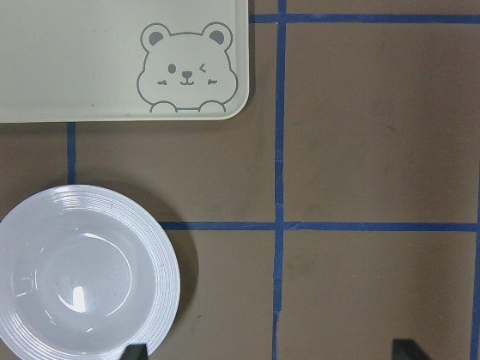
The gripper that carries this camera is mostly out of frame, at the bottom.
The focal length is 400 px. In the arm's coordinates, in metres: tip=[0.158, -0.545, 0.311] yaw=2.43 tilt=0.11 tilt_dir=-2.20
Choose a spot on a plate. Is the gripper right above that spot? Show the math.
Plate: pixel (82, 283)
Where the gripper would land: (251, 254)
Error right in the picture ≈ -0.201 m
Error up in the picture ≈ -0.030 m
Picture right, in the arm's axes = (cos(yaw), sin(yaw)) = (cos(2.43), sin(2.43)) = (-0.757, 0.653)
Picture up, in the arm's axes = (-sin(yaw), cos(yaw)) = (-0.653, -0.757)
Move = error right * picture right + error up * picture up = -0.201 * (-0.757, 0.653) + (-0.030) * (-0.653, -0.757) = (0.172, -0.109) m
Target = tip + move = (0.158, -0.545) + (0.172, -0.109) = (0.330, -0.654) m
Length of the move = sqrt(0.172^2 + (-0.109)^2) = 0.204 m
Lined up (within 0.02 m)? 0.204 >= 0.02, so no
